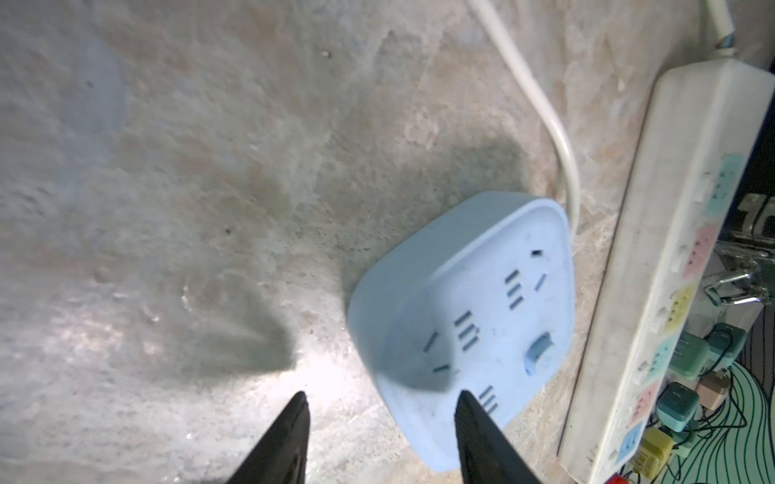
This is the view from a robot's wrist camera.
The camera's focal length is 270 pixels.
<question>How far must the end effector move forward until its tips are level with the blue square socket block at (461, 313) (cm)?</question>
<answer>Approximately 1 cm</answer>
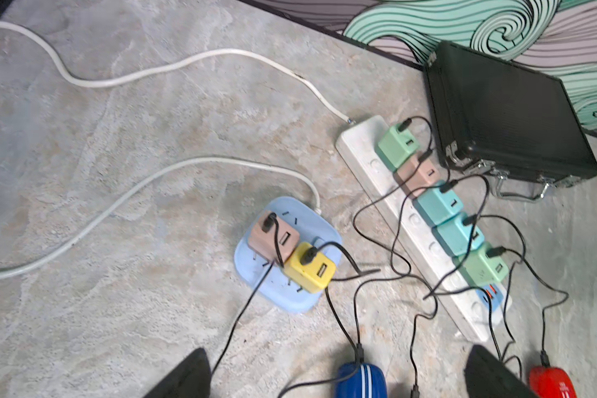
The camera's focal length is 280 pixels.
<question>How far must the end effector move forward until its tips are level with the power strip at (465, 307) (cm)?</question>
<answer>Approximately 18 cm</answer>
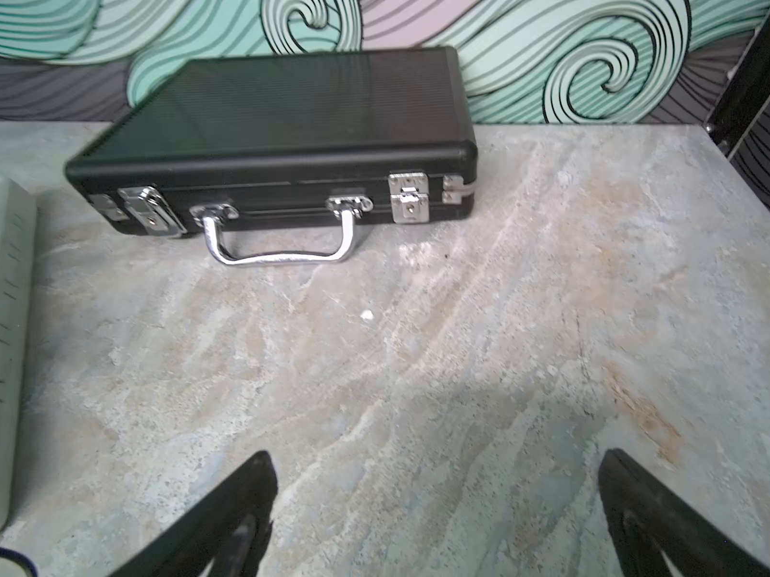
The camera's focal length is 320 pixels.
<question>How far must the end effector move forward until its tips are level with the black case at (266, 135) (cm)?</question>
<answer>Approximately 21 cm</answer>
